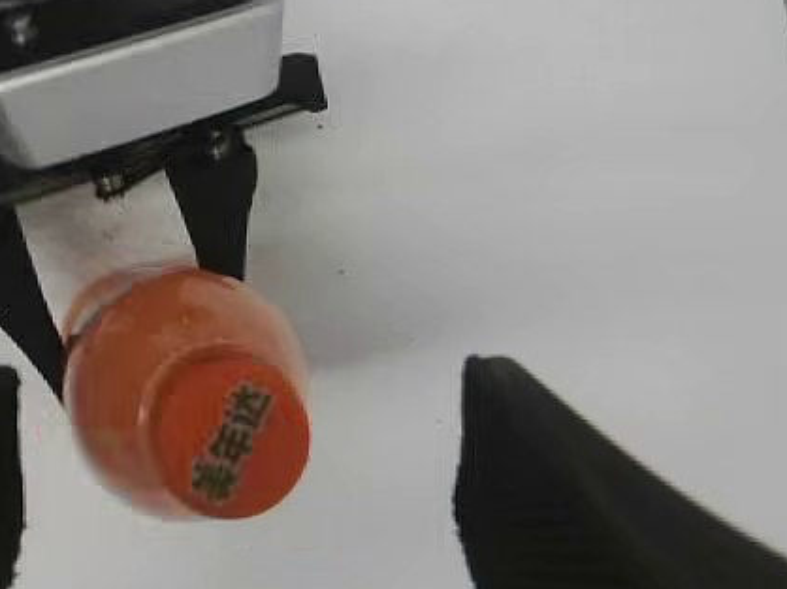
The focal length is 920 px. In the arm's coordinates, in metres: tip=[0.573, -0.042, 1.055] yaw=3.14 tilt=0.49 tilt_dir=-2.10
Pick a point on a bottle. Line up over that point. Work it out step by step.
Bottle: at (187, 369)
Spot straight below the gripper: (159, 367)
Error right in the picture ≈ 0.005 m
Error up in the picture ≈ 0.000 m
Picture right, in the arm's axes = (cos(yaw), sin(yaw)) = (cos(3.14), sin(3.14)) = (-1.000, 0.002)
Picture up, in the arm's axes = (-sin(yaw), cos(yaw)) = (-0.002, -1.000)
Move = error right · picture right + error up · picture up = 0.005 · (-1.000, 0.002) + 0.000 · (-0.002, -1.000) = (-0.005, 0.000) m
Goal = tip + move = (0.573, -0.042) + (-0.005, 0.000) = (0.568, -0.042) m
Length of the move = √((-0.005)² + 0.000²) = 0.005 m
Already lined up (within 0.02 m)? 0.005 < 0.02, so yes
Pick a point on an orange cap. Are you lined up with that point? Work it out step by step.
Orange cap: at (228, 426)
Spot straight below the gripper: (159, 367)
Error right in the picture ≈ 0.010 m
Error up in the picture ≈ -0.009 m
Picture right, in the arm's axes = (cos(yaw), sin(yaw)) = (cos(3.14), sin(3.14)) = (-1.000, 0.002)
Picture up, in the arm's axes = (-sin(yaw), cos(yaw)) = (-0.002, -1.000)
Move = error right · picture right + error up · picture up = 0.010 · (-1.000, 0.002) + (-0.009) · (-0.002, -1.000) = (-0.010, 0.009) m
Goal = tip + move = (0.573, -0.042) + (-0.010, 0.009) = (0.563, -0.033) m
Length of the move = √((-0.010)² + 0.009²) = 0.013 m
Lined up (within 0.02 m)? 0.013 < 0.02, so yes
